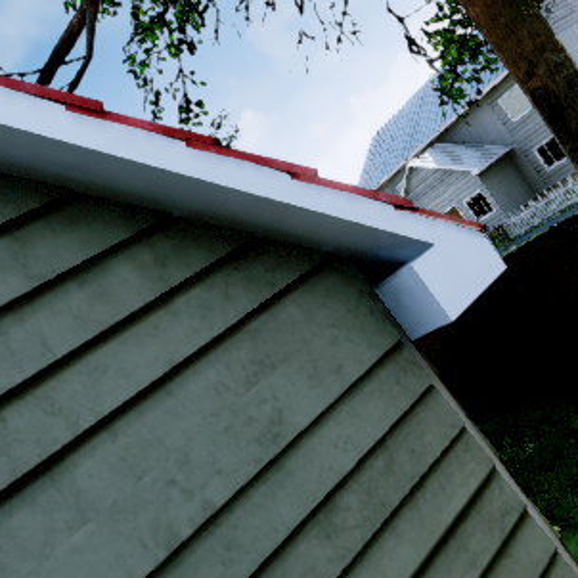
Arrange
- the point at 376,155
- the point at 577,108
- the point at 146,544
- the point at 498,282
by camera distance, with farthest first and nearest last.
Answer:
the point at 376,155
the point at 498,282
the point at 577,108
the point at 146,544

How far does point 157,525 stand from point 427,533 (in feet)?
3.70

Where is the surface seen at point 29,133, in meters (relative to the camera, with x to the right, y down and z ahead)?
(-0.83, -0.50, 2.08)

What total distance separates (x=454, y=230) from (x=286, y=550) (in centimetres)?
156

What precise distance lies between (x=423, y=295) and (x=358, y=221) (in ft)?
1.43

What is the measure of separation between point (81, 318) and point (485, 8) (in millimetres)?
4285

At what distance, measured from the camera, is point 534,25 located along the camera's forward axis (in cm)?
486

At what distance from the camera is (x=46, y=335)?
2.16 metres

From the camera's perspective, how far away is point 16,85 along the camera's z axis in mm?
2108

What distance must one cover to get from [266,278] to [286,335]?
26cm

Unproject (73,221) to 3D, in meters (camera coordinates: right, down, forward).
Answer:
(-0.79, -0.24, 2.35)

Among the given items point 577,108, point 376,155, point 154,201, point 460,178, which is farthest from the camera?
point 376,155

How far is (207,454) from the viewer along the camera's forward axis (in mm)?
2228

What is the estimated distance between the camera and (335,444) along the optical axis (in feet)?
8.05

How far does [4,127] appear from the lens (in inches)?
81.2

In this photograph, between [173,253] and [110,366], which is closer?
[110,366]

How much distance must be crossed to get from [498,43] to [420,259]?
10.6 ft

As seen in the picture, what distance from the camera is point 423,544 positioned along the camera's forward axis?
2456 millimetres

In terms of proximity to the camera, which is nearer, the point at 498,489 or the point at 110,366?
the point at 110,366

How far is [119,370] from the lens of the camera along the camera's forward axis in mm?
2220

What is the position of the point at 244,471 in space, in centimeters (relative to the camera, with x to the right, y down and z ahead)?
(-16, 68, 225)

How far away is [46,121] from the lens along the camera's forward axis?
2.11 m

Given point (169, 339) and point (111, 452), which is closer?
point (111, 452)
